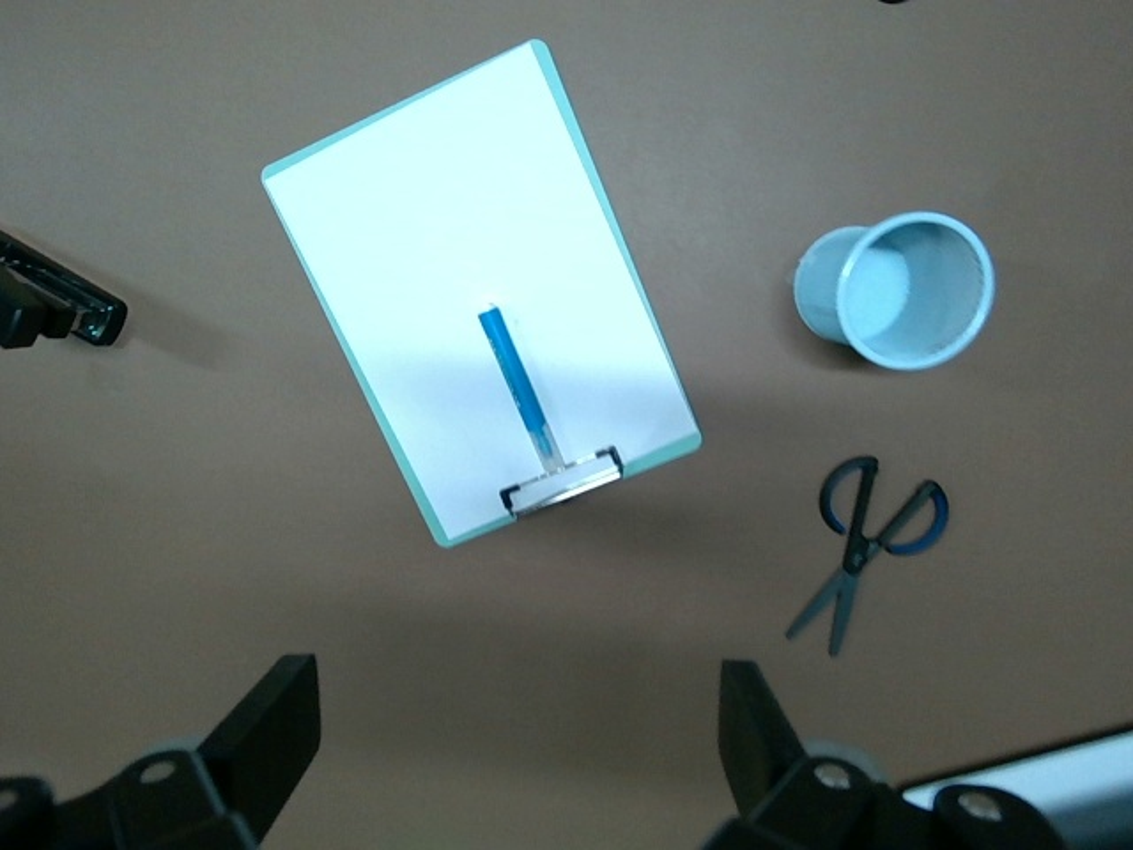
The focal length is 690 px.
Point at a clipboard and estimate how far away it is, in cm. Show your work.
Position in the image: (457, 204)
Edges: (346, 354), (623, 241)
Size in pixels = √((623 - 346)² + (354 - 241)²) = 299 px
Real size ≈ 22.0 cm
Distance from the camera = focal length × real size / size in pixels = 690 × 22.0 / 299 = 50.8 cm
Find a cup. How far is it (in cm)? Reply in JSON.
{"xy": [898, 291], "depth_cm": 48.0}
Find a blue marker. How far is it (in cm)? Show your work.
Position in the image: (493, 326)
Edges: (487, 311), (557, 472)
Size in pixels = √((557 - 487)² + (472 - 311)²) = 176 px
Real size ≈ 13.0 cm
Distance from the camera = focal length × real size / size in pixels = 690 × 13.0 / 176 = 51.0 cm
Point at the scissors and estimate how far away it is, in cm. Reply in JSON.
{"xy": [863, 548], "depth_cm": 52.2}
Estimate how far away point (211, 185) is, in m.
0.490
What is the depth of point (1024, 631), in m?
0.535
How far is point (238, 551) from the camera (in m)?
0.550
